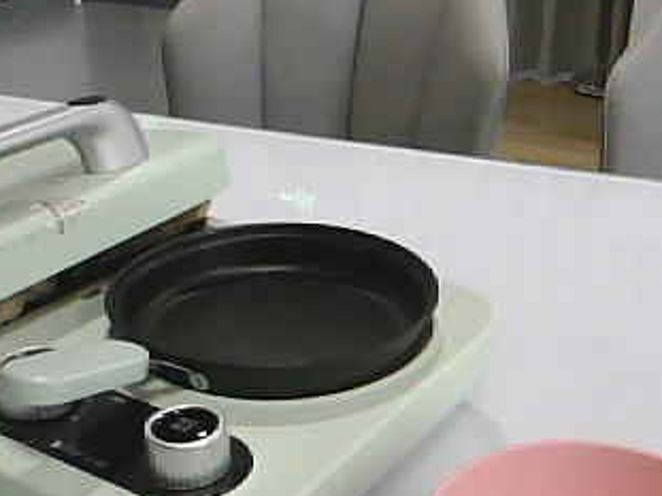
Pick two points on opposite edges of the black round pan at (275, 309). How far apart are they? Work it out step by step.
Physical span ~ 15.5 cm
Edge pixels: (107, 311), (433, 311)
Span in the image = 433 - 107 = 326 px
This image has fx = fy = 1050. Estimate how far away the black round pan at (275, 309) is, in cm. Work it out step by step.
Distance from the camera = focal length * physical span / span in the image = 1050 * 15.5 / 326 = 49.9 cm
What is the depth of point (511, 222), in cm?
80.8
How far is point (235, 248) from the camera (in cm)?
58.0
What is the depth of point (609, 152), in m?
1.213
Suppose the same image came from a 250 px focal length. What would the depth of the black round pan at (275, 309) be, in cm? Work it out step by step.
Distance from the camera = focal length * physical span / span in the image = 250 * 15.5 / 326 = 11.9 cm
